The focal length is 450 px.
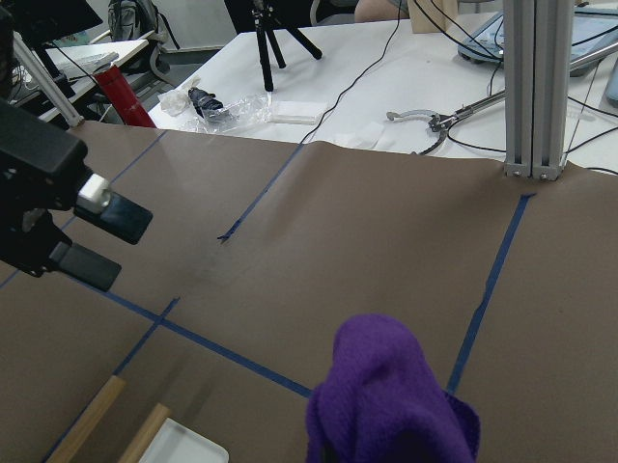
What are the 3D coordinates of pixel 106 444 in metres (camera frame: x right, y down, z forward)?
(-0.241, 0.254, 0.527)

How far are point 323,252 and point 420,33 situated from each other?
33.53 inches

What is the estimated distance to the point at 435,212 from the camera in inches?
23.80

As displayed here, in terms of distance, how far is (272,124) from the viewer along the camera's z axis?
3.673ft

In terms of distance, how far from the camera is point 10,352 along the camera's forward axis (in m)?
0.696

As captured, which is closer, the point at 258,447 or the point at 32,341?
the point at 258,447

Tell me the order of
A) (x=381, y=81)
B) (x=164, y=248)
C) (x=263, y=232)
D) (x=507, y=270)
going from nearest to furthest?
(x=507, y=270)
(x=263, y=232)
(x=164, y=248)
(x=381, y=81)

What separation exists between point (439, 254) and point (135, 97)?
98.8cm

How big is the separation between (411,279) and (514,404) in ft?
0.586

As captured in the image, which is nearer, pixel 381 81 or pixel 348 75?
pixel 381 81

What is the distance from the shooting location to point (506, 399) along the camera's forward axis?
1.368 feet

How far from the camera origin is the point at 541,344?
44.1cm

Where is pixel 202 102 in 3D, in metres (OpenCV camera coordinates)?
(-0.304, -0.359, 1.258)

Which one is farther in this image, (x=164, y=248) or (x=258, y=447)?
(x=164, y=248)

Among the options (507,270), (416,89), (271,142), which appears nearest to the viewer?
(507,270)

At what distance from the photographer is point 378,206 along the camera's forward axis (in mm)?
648

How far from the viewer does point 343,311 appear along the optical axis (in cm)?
54.5

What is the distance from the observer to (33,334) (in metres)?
0.708

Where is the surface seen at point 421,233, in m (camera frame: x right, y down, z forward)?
(0.146, 0.005, 0.587)

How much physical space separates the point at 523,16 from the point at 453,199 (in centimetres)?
23.8

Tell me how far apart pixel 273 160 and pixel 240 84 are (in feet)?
2.069

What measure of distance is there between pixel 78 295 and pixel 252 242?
31.1 centimetres

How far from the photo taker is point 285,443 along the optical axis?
0.457m
